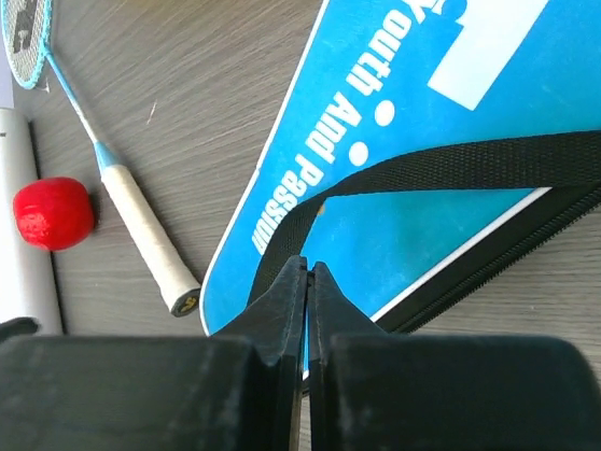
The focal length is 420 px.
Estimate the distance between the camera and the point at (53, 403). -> 0.032 m
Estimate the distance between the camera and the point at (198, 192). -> 0.331 m
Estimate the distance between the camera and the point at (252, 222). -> 0.262 m
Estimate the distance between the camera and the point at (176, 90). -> 0.344 m
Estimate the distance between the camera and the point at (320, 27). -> 0.215 m
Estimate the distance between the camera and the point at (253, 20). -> 0.276 m
